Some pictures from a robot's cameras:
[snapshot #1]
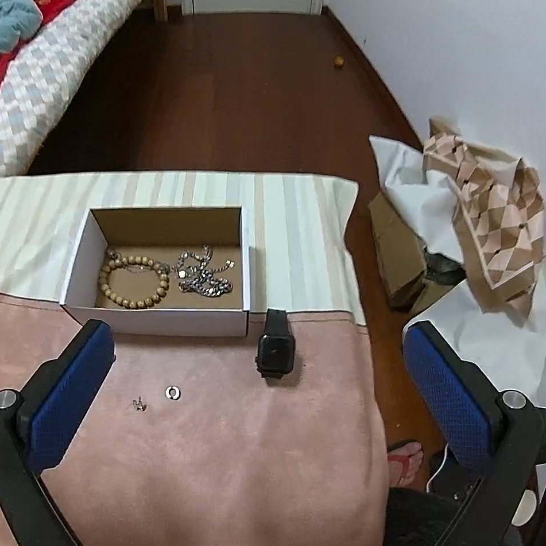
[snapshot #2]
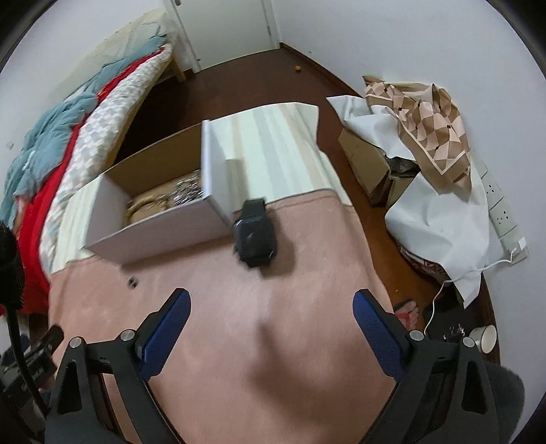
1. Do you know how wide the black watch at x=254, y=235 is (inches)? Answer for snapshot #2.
1.3 inches
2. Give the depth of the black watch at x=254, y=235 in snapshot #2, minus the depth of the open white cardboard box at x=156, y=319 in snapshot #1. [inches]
-5.7 inches
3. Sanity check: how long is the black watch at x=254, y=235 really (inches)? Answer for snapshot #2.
2.4 inches
